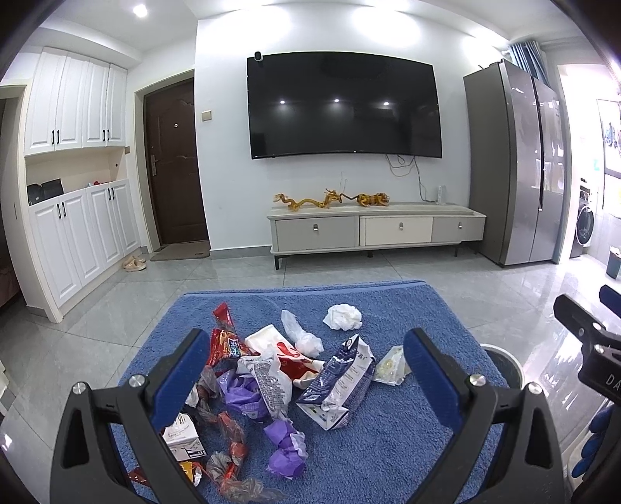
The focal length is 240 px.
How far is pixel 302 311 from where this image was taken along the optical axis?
1.501ft

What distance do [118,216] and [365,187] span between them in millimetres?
2472

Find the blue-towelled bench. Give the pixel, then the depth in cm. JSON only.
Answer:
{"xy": [388, 446], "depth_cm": 19.6}

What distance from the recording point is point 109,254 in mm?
1760

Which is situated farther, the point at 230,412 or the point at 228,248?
the point at 228,248

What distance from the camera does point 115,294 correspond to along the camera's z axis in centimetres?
147.0

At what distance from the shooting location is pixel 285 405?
22.3 centimetres

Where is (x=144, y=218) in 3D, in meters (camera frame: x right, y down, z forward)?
(-1.848, -0.483, 2.214)

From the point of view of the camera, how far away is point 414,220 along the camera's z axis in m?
1.649

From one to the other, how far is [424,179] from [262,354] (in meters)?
2.016

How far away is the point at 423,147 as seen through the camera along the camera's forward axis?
162.8 centimetres

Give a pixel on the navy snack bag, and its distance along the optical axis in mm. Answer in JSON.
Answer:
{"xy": [338, 384], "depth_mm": 242}

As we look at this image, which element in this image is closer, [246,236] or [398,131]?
[398,131]

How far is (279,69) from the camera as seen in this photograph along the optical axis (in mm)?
1365

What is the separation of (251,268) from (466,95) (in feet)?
8.307

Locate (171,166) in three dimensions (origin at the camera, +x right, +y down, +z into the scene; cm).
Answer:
(-151.9, -105.9, 220.1)

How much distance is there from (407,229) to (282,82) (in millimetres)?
1471

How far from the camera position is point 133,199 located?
2105 mm

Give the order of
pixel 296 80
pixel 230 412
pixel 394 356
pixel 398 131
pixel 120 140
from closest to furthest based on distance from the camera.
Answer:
1. pixel 230 412
2. pixel 394 356
3. pixel 296 80
4. pixel 398 131
5. pixel 120 140
